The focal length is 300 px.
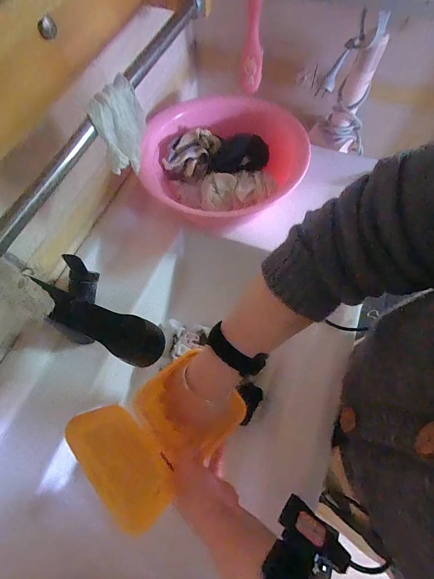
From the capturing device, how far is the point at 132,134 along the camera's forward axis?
342 millimetres

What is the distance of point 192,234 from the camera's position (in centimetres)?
55.0

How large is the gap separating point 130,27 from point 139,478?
561 mm

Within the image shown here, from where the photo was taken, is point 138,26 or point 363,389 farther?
point 138,26

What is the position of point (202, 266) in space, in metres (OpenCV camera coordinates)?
(-0.028, -0.044, 0.576)

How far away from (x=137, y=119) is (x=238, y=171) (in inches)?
9.53

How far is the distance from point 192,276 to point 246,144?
267 millimetres

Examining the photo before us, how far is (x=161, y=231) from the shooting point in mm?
545

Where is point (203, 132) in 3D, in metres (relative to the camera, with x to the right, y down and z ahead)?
(-0.025, -0.290, 0.553)

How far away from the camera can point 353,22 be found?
0.469 meters

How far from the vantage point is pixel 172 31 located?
1.466ft

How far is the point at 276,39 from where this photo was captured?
1.835ft

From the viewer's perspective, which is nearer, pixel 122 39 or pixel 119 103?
pixel 119 103

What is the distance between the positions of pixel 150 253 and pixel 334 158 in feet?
1.290

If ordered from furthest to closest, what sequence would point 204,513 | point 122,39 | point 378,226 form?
point 122,39, point 204,513, point 378,226

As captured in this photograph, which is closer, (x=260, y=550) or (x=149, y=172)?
(x=260, y=550)

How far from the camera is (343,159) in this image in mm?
574

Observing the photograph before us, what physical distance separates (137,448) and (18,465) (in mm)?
254

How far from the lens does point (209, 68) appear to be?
2.153ft

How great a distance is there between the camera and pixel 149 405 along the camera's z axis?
1.384 ft

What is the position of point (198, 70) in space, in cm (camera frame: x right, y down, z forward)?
(-4.1, -49.6, 67.8)

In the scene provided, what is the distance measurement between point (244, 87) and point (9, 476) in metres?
0.785

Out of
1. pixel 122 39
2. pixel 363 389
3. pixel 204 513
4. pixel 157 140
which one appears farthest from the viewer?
pixel 157 140
